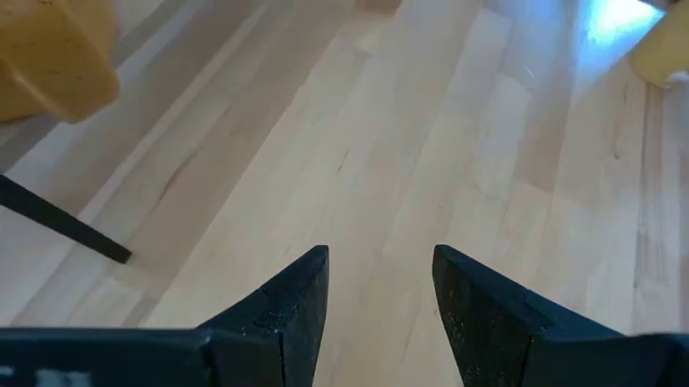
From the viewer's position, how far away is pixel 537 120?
0.388 metres

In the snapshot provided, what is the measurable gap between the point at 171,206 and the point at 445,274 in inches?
10.14

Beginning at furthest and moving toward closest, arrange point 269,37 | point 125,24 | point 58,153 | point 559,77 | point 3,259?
point 559,77, point 269,37, point 58,153, point 3,259, point 125,24

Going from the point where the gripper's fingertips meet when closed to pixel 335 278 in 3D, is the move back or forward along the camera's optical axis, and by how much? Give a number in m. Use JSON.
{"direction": "forward", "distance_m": 0.175}

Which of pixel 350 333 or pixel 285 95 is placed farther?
pixel 285 95

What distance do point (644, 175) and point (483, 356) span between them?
0.434 metres

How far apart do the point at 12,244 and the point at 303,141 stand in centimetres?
23.6

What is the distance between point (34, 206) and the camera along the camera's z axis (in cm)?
16.9

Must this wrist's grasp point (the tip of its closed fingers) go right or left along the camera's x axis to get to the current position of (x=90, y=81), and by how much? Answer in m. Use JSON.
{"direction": "left", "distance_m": 0.094}

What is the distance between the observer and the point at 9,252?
25.3cm

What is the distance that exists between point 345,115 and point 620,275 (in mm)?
307

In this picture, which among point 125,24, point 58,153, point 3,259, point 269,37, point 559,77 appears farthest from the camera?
point 559,77

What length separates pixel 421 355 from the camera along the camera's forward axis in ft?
0.892

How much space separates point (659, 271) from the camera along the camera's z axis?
33.8cm

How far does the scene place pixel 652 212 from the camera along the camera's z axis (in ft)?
1.196

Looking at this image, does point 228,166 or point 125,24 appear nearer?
point 125,24

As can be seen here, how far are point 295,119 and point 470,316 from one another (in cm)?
29.0

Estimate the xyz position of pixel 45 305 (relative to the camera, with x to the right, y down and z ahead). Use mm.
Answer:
(-213, 77, 244)

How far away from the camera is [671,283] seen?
0.335 metres

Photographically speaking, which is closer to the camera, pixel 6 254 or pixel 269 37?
pixel 6 254

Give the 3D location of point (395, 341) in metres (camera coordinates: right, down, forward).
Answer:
(0.038, 0.113, 0.273)

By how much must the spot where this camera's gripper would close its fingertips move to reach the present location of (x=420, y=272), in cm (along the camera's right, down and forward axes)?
(5.2, 4.5, 18.8)

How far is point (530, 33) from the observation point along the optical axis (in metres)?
0.445

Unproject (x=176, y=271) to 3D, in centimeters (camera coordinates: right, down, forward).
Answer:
(-13.2, 5.7, 26.7)

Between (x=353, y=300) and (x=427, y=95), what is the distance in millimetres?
232

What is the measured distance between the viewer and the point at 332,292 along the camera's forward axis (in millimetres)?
279

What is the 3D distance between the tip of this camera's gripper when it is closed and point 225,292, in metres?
0.196
